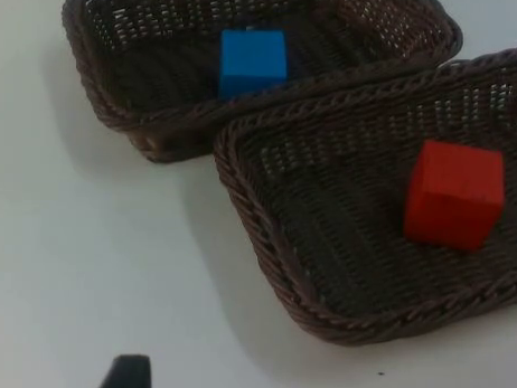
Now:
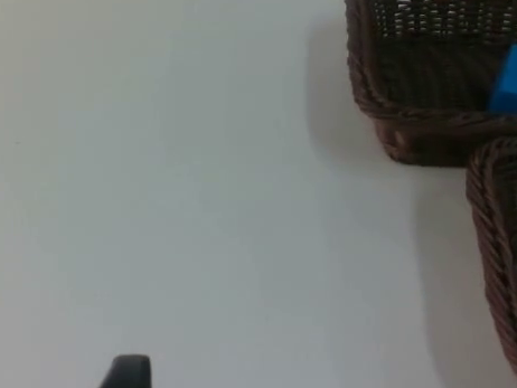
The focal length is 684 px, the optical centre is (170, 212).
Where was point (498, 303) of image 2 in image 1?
[271, 271]
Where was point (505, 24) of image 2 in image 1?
[214, 11]
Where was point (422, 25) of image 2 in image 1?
[142, 30]
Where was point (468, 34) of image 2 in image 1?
[185, 29]
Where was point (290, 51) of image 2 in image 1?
[29, 83]
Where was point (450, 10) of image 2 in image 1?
[163, 11]
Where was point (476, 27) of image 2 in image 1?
[190, 21]
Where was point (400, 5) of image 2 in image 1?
[116, 16]
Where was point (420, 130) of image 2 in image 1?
[164, 131]
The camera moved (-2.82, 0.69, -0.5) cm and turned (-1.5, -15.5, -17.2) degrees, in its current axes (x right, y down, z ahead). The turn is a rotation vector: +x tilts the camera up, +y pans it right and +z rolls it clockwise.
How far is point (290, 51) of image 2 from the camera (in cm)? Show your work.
Same point in image 1: (29, 83)
Lens distortion: small
Corrected for the turn = (29, 83) rotated by (1.5, 15.5, 17.2) degrees = (260, 58)
Parallax in x = 260 - 290 = -30 px
Pixels from centre = 260 - 170 = 90 px
Depth = (focal length * move right - pixels from centre * move ahead) / parallax = (684 * (-2.82) - 90 * (-0.5)) / (-30) = (-1928.88 - (-45)) / (-30) = -1883.88 / (-30) = 62.8 cm
